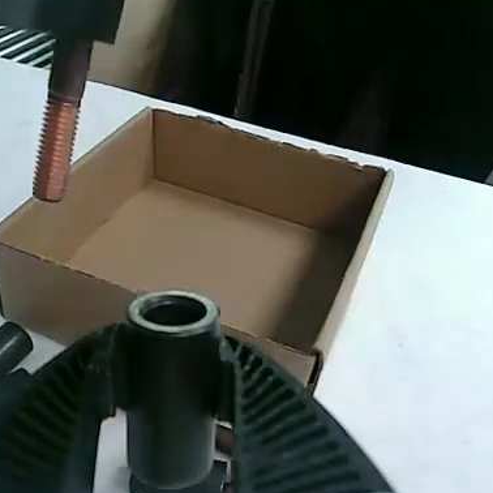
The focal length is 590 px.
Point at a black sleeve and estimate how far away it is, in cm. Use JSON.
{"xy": [172, 394], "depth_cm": 12.0}
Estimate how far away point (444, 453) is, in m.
0.249
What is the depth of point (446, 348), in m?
0.297
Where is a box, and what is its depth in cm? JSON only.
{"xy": [210, 238], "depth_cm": 35.2}
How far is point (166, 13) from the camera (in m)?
1.396
